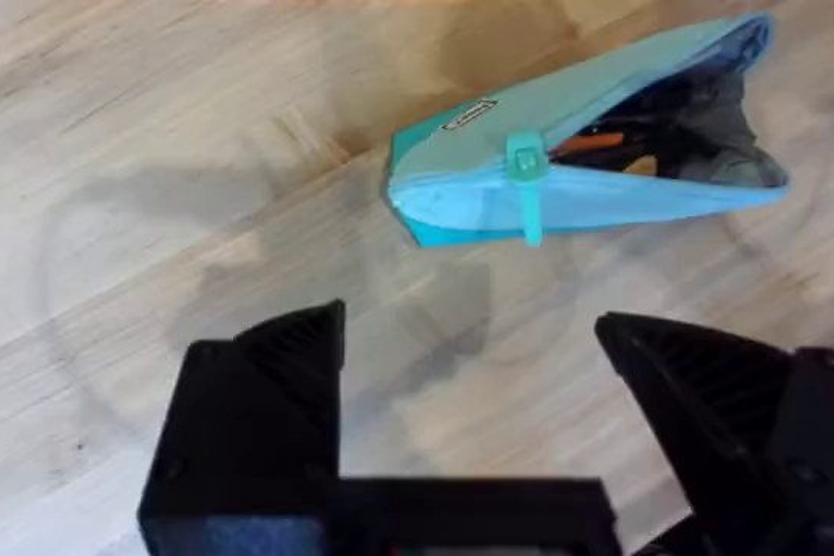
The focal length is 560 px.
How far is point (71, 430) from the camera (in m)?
0.340
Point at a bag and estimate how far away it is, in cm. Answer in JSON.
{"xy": [606, 145], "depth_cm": 35.4}
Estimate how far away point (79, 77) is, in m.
0.327
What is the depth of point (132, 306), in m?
0.342
